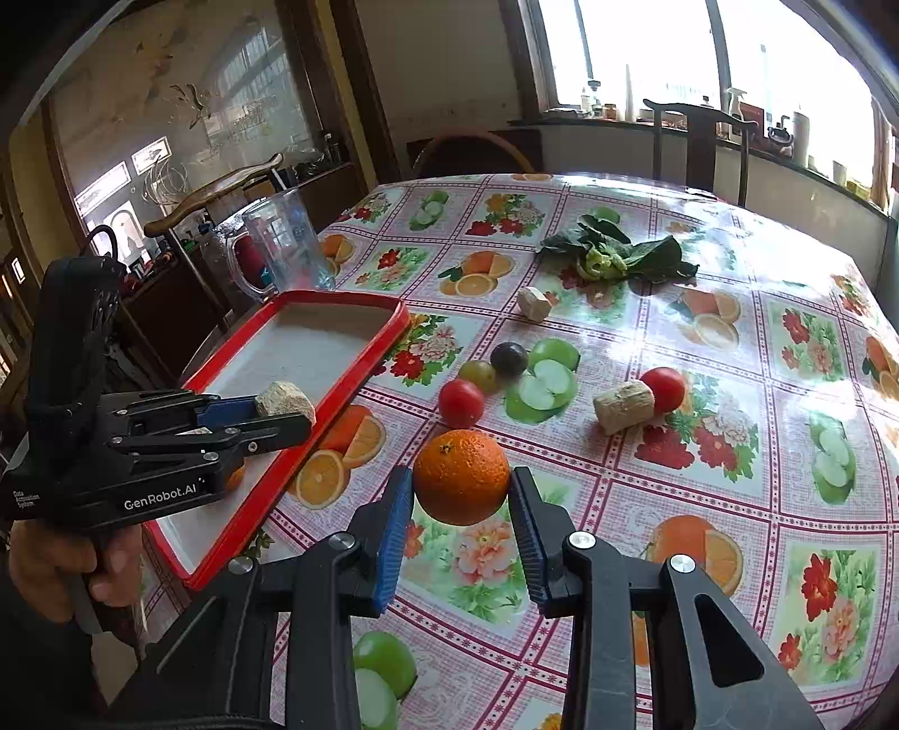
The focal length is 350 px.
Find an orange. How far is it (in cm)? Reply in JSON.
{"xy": [460, 472], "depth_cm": 11.1}
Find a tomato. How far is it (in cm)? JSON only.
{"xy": [666, 383], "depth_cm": 19.4}
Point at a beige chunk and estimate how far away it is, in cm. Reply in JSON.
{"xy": [625, 406], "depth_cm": 19.2}
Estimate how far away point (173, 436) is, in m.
0.113
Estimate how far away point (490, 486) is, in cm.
11.1
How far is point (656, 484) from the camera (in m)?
0.177
